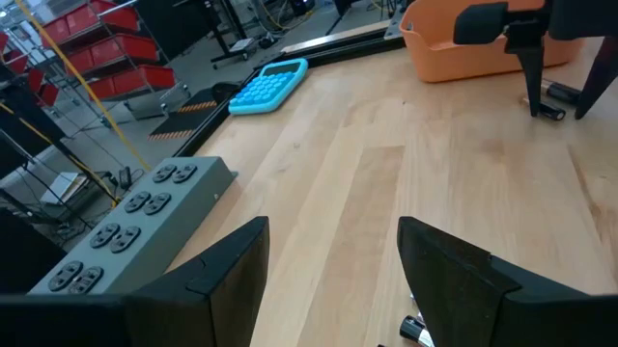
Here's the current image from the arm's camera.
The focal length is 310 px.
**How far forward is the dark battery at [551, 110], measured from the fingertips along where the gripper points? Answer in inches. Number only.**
7.9

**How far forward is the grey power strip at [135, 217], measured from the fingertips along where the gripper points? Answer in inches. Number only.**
8.8

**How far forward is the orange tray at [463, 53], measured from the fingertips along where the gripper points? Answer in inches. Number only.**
12.3

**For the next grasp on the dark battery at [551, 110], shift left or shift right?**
right

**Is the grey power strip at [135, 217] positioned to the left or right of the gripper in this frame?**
left

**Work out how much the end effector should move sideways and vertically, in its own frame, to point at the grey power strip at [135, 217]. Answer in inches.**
8.4 to the left and 4.3 down

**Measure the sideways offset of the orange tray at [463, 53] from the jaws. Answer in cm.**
17.5 to the right

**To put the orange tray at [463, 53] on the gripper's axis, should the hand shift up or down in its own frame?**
up

